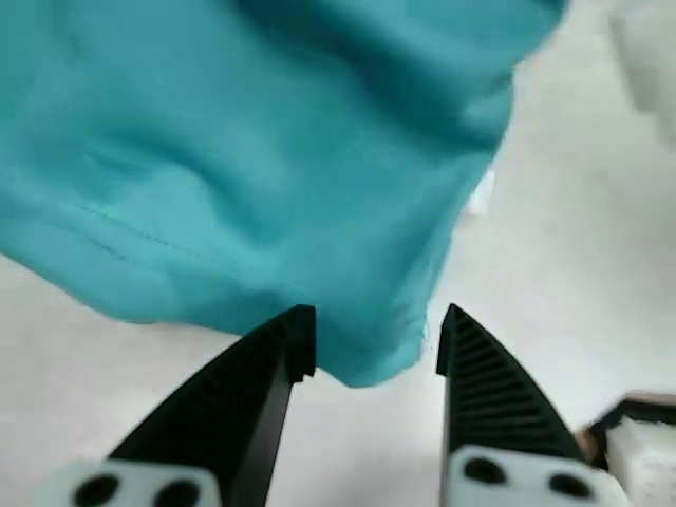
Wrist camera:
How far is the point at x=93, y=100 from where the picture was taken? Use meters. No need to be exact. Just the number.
0.13
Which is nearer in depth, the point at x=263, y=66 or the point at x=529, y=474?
point at x=529, y=474
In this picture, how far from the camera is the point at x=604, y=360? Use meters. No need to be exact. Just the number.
0.17
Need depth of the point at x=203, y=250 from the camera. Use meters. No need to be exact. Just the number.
0.15
